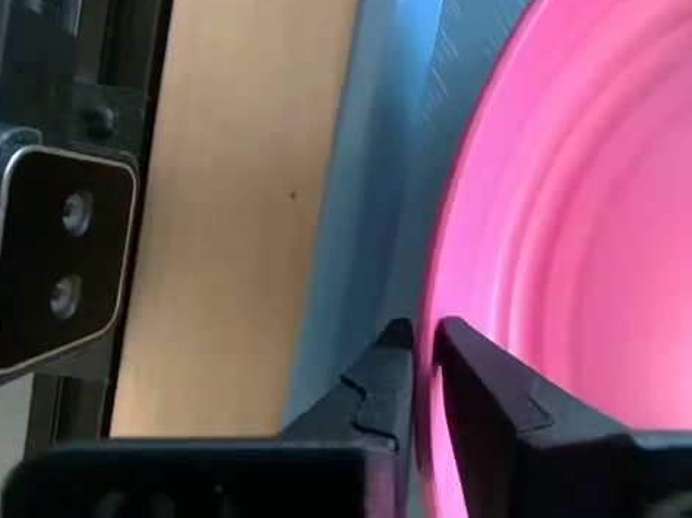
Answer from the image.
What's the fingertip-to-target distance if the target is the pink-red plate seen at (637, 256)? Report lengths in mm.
60 millimeters
